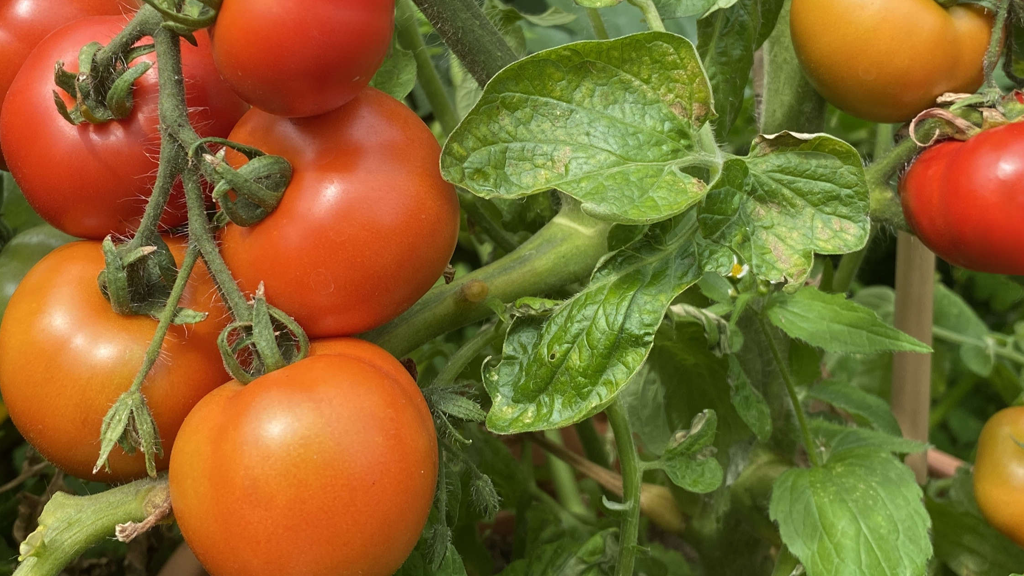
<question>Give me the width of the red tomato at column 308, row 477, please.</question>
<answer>The red tomato at column 308, row 477: about 6.4 centimetres.</answer>
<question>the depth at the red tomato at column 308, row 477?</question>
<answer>About 40.2 centimetres.</answer>
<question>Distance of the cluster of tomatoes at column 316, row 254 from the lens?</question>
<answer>Somewhere near 42.5 centimetres.</answer>
